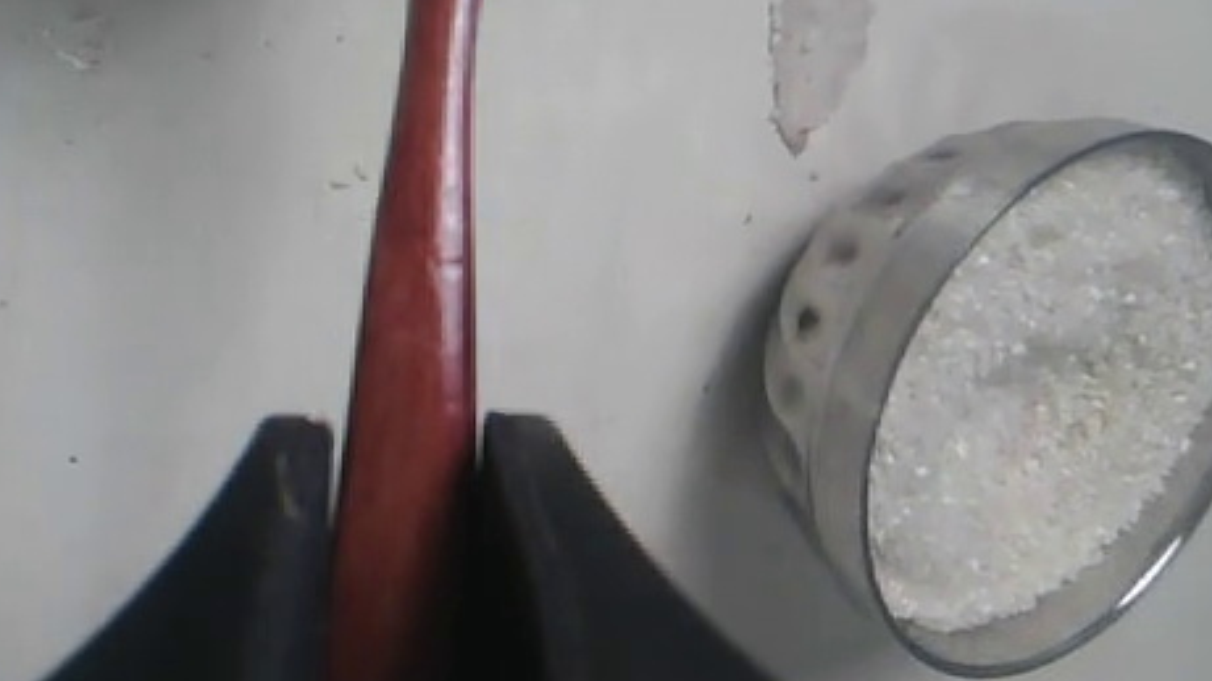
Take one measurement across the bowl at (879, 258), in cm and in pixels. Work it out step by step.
Physical size ≈ 13.5 cm
Opposite edges: (1013, 124), (1013, 671)
Apparent size = 671 − 124 = 547 px
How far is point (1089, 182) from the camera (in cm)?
29.4
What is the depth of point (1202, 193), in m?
0.317
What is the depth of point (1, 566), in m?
0.264
